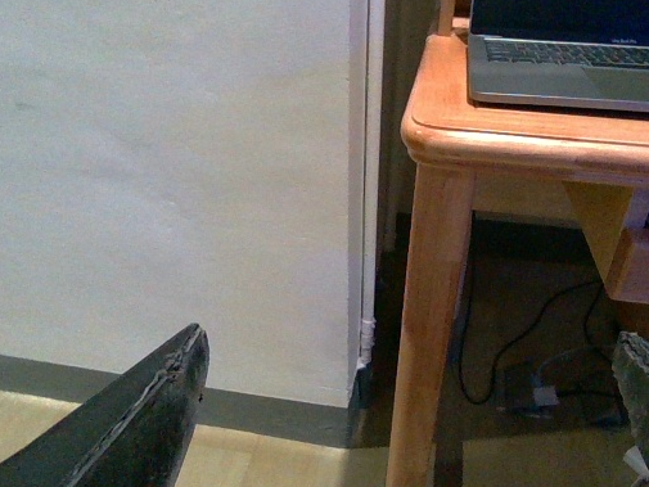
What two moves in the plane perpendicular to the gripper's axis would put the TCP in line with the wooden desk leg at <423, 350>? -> 4.1 centimetres right and 21.9 centimetres down.
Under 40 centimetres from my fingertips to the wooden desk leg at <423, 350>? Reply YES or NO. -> YES.
